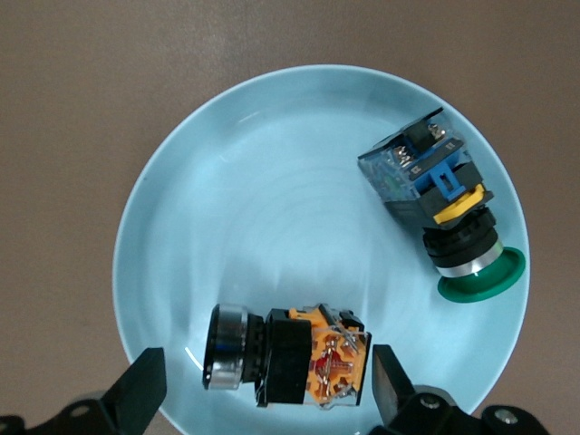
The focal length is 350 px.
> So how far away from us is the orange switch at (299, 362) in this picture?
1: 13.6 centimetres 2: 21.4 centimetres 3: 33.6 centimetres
1: 13.6 centimetres
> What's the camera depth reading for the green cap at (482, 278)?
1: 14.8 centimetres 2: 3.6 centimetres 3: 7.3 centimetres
1: 14.8 centimetres
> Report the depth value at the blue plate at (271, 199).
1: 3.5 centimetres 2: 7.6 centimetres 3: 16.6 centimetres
3: 16.6 centimetres
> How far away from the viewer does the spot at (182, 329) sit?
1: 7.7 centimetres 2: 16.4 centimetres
2: 16.4 centimetres
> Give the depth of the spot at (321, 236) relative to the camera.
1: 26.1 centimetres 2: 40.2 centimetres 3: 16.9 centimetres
3: 16.9 centimetres
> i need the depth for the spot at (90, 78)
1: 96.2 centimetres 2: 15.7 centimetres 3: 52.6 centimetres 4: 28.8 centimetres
2: 15.7 centimetres
